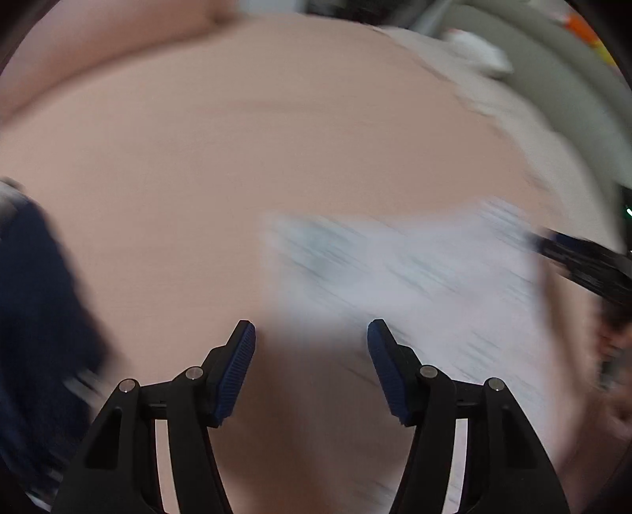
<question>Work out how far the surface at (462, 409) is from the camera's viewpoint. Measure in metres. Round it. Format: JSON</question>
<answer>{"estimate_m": 0.06}</answer>
